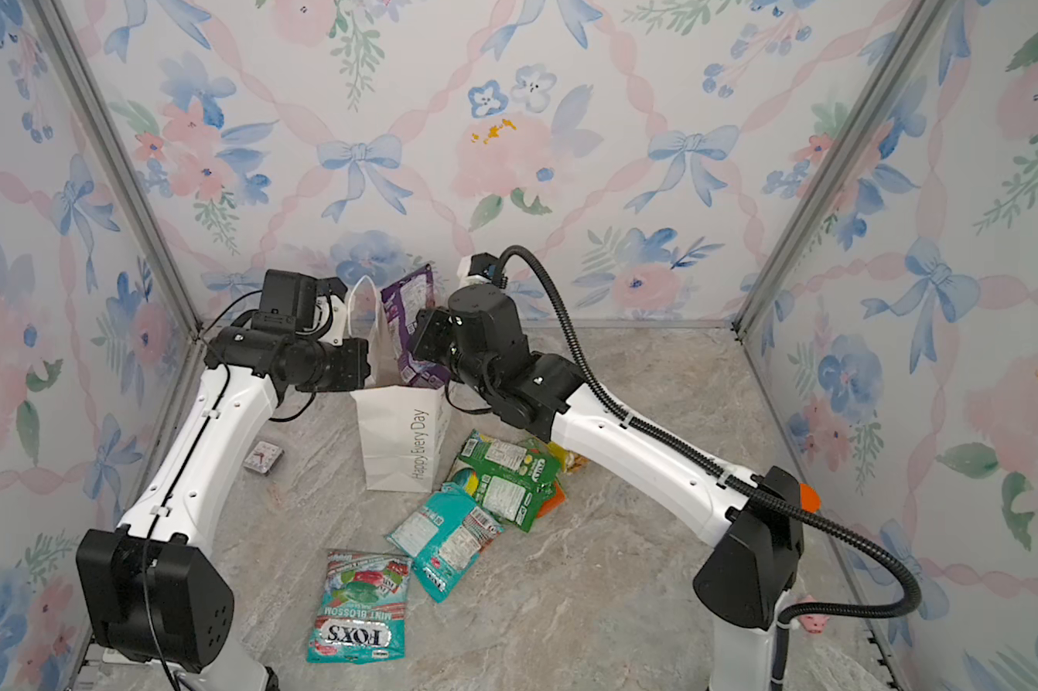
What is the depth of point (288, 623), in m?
0.846
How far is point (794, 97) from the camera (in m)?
0.904
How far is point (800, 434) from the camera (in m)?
1.090
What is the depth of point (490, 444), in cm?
99.1
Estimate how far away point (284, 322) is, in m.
0.625
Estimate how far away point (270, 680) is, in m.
0.673
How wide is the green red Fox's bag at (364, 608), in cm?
13.4
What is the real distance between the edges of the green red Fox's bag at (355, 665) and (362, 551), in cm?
15.6
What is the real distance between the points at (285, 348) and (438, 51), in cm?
56.2
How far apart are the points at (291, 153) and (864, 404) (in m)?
1.025
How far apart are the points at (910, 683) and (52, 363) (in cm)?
132.0
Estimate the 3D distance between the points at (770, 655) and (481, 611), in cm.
39.0
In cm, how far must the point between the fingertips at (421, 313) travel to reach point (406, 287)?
6.1
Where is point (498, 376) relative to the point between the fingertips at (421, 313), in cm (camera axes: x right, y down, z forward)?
8.6, 8.9, -18.8
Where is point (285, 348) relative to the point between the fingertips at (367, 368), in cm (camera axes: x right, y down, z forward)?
-5.4, -1.3, -25.0
